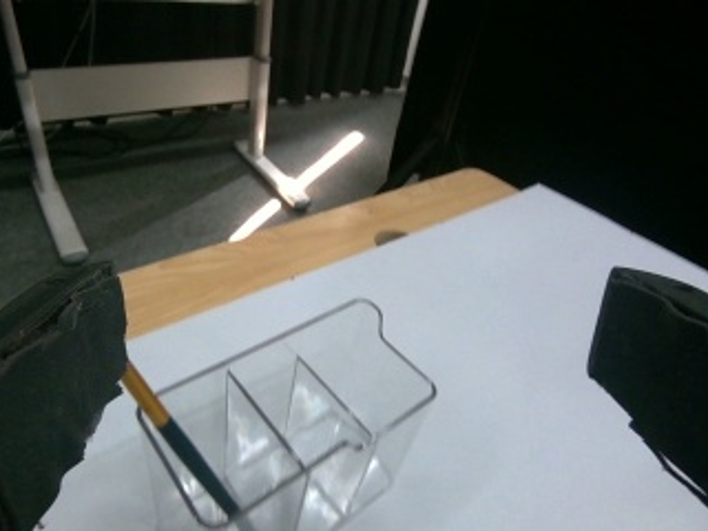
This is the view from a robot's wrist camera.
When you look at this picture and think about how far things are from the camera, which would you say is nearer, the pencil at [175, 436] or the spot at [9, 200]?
the pencil at [175, 436]
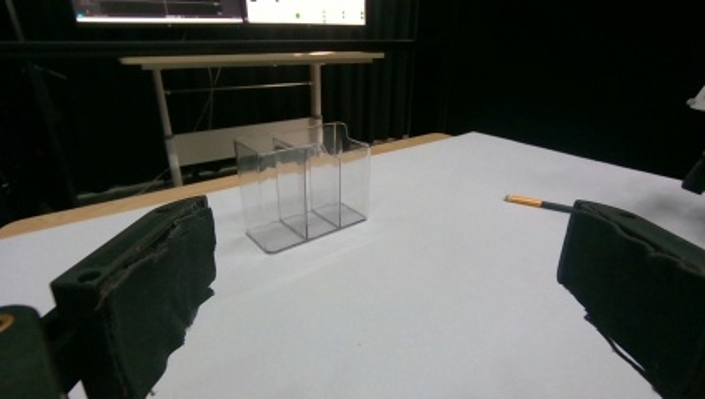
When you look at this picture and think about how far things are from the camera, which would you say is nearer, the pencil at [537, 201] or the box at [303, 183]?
the box
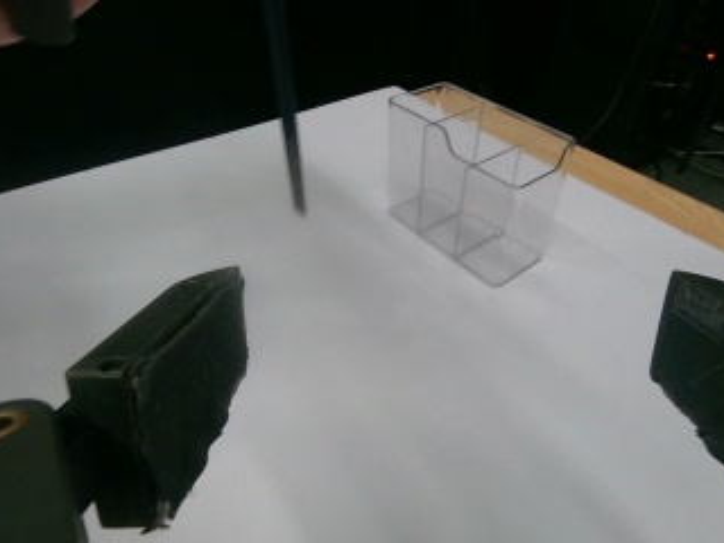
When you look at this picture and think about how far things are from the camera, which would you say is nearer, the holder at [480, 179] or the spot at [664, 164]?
the holder at [480, 179]
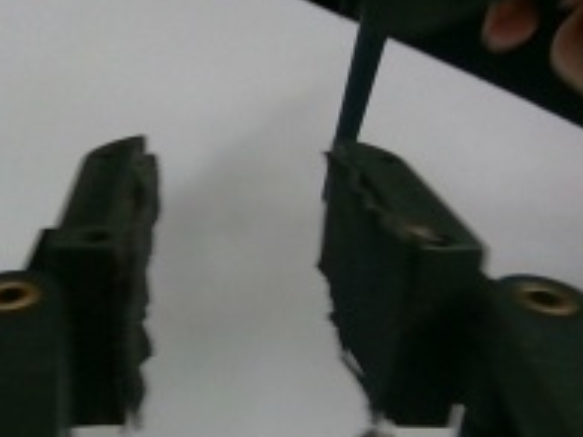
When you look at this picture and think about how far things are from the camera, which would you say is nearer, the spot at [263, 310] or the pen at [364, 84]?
the pen at [364, 84]
